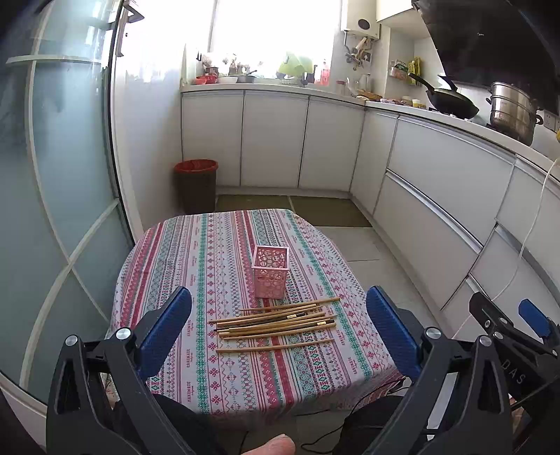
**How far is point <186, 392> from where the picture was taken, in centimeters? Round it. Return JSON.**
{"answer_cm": 27}

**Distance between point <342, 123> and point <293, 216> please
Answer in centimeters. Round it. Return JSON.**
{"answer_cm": 88}

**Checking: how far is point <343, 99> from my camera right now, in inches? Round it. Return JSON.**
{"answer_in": 46}

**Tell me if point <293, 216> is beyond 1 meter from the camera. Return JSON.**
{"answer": false}

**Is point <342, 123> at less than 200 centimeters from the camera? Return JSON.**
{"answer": true}

